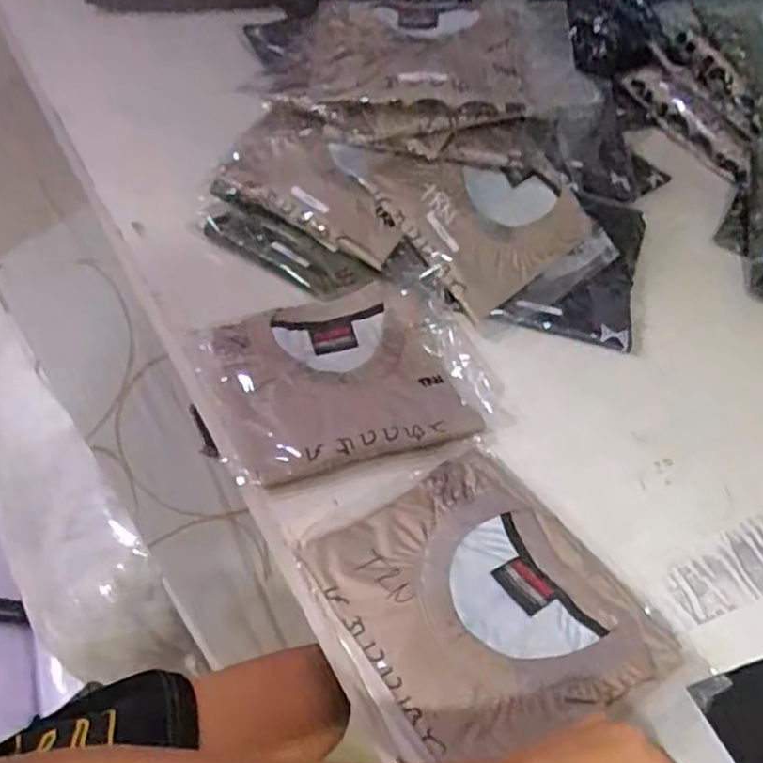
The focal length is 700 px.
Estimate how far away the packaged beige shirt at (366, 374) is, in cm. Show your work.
Edge pixels: (217, 417), (475, 348)
True span ≈ 23.3 cm
Span in pixels = √((475 - 217)² + (417 - 348)²) = 267 px
Depth = focal length × true span / span in pixels = 700 × 23.3 / 267 = 61.1 cm
